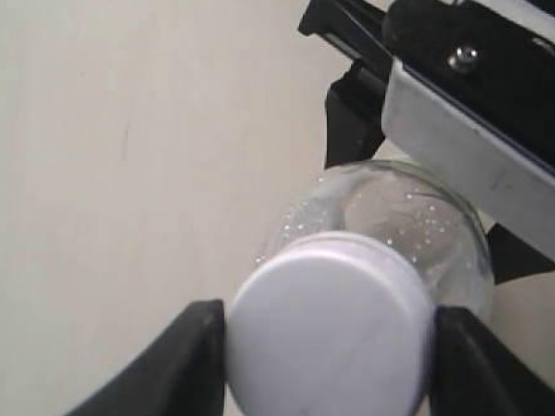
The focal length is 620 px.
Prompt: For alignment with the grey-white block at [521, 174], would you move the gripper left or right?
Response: right

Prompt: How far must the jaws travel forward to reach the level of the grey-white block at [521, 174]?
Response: approx. 4.3 cm

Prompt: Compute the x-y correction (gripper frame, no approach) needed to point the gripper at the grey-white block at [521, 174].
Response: right 4.6 cm, up 2.0 cm

